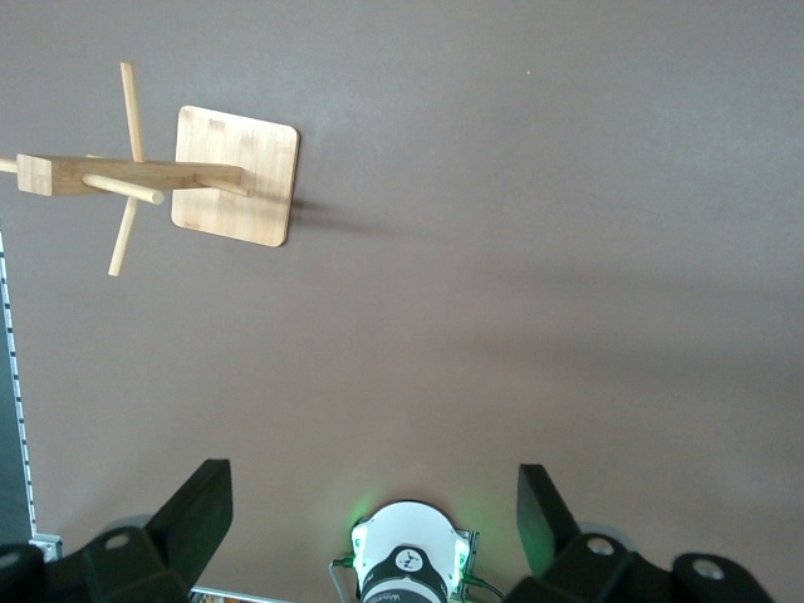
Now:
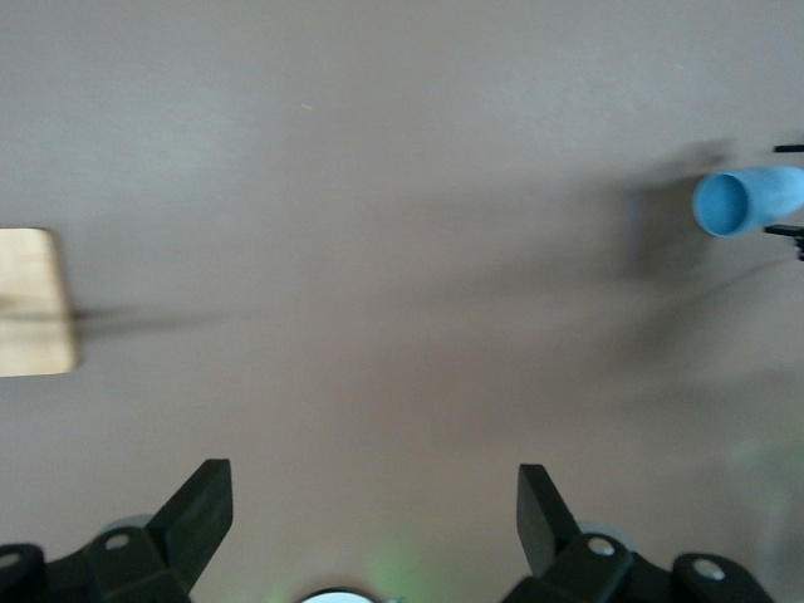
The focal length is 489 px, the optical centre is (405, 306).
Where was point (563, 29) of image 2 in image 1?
[782, 47]
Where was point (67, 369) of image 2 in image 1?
[275, 244]
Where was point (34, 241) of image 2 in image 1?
[289, 137]
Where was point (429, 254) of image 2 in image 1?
[593, 226]
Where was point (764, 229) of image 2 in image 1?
out of view
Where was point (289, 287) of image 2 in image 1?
[466, 223]
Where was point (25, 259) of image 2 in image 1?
[279, 150]
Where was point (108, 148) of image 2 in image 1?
[362, 76]
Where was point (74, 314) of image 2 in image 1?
[293, 202]
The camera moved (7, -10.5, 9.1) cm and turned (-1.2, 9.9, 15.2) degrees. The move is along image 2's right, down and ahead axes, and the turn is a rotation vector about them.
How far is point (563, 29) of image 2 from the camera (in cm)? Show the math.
In image 1: (782, 47)
Lens distortion: small
Without the rotation = (782, 47) rotated by (1.2, -9.9, -15.2) degrees = (595, -13)
Shift in y = -13 − 29 = -42 px
Pixels from centre = -13 − 306 = -319 px
Depth = (focal length × move down − pixels from centre × move ahead) / shift = (489 × (-10.5) − (-319) × 9.1) / (-42) = (-5134.5 − (-2902.9)) / (-42) = -2231.6 / (-42) = 53.1 cm
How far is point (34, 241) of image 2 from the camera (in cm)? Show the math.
In image 1: (289, 137)
Lens distortion: small
Without the rotation = (289, 137) rotated by (1.2, -9.9, -15.2) degrees = (149, 165)
Shift in x = 149 − 34 = 115 px
Pixels from centre = 149 − 405 = -256 px
Depth = (focal length × move right − pixels from centre × move ahead) / shift = (489 × 7 − (-256) × 9.1) / 115 = (3423 − (-2329.6)) / 115 = 5752.6 / 115 = 50.0 cm
